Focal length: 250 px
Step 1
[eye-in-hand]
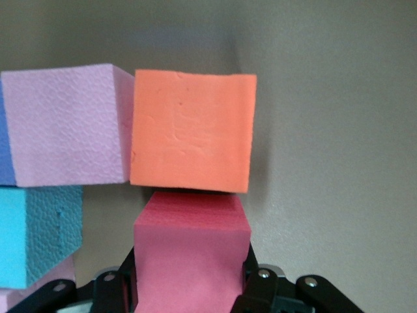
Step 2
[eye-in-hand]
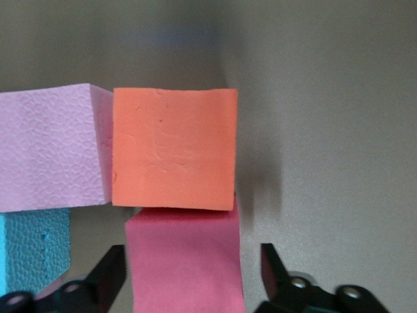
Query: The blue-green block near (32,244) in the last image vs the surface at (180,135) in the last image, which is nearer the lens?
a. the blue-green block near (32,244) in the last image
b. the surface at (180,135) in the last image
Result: b.
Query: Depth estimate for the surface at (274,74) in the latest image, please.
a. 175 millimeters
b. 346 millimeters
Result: a.
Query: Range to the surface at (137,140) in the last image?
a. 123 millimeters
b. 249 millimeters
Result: a.
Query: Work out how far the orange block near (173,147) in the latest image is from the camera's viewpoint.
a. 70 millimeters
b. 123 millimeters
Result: b.
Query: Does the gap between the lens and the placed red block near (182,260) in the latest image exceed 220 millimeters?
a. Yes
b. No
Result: b.
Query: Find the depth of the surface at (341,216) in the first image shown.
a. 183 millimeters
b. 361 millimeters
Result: a.
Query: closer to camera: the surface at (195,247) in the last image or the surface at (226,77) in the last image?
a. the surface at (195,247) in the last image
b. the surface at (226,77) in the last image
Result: a.
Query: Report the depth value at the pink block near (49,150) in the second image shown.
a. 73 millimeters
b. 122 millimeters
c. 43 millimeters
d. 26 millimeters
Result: b.
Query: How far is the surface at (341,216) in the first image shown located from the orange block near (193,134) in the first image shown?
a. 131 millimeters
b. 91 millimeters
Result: a.
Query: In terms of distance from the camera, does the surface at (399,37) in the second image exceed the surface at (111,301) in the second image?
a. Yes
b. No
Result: a.
